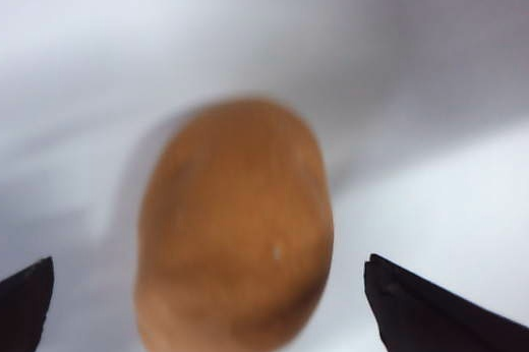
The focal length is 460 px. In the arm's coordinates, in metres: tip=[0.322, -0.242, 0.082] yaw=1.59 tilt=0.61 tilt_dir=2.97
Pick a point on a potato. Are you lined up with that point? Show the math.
Potato: pixel (234, 234)
Spot straight below the gripper: (208, 272)
Gap right in the image ≈ 0.008 m
Gap up in the image ≈ 0.012 m
Image right, in the arm's axes = (cos(yaw), sin(yaw)) = (cos(1.59), sin(1.59)) = (-0.019, 1.000)
Image up, in the arm's axes = (-sin(yaw), cos(yaw)) = (-1.000, -0.019)
Move = gap right × image right + gap up × image up = 0.008 × (-0.019, 1.000) + 0.012 × (-1.000, -0.019) = (-0.012, 0.008) m
Target = tip + move = (0.322, -0.242) + (-0.012, 0.008) = (0.310, -0.234) m
Distance to move = √((-0.012)² + 0.008²) = 0.014 m
Lined up (within 0.02 m)? 0.014 < 0.02, so yes
